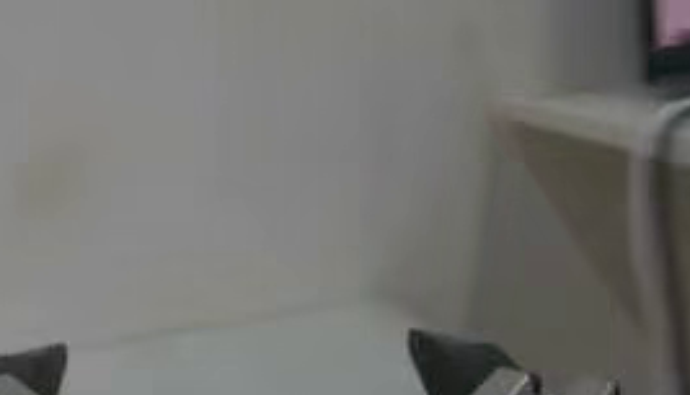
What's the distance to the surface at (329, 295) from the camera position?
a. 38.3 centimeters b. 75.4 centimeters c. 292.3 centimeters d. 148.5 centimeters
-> b.
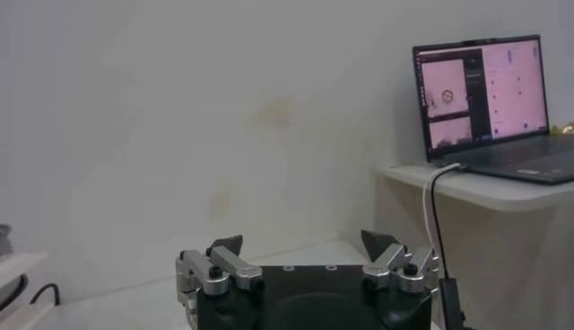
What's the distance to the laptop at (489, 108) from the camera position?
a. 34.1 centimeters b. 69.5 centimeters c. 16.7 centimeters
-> b.
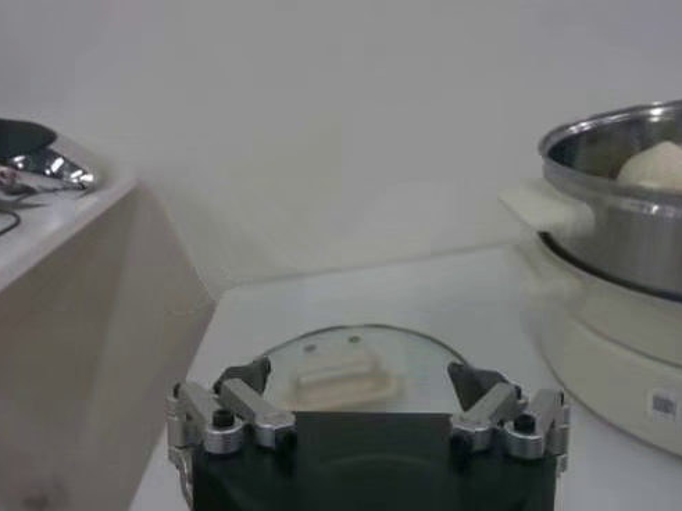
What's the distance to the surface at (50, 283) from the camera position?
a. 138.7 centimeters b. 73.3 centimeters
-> b.
